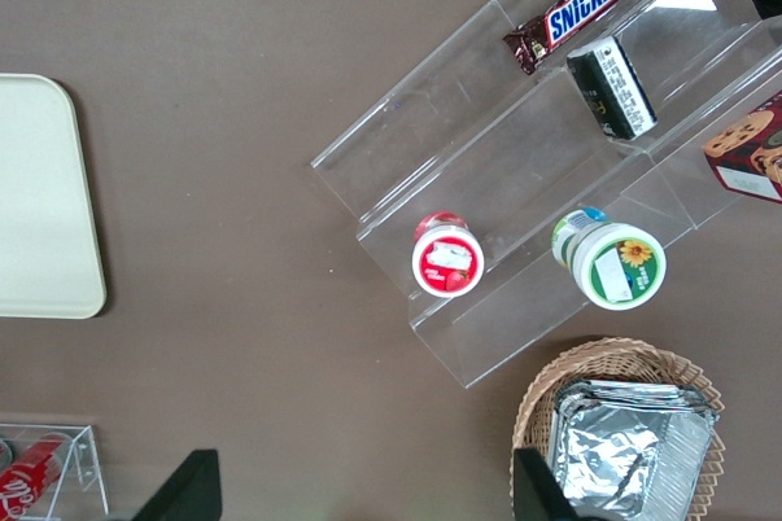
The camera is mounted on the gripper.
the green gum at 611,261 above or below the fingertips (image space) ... above
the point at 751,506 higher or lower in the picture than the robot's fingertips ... lower
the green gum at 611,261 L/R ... right
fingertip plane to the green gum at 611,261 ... 168 mm
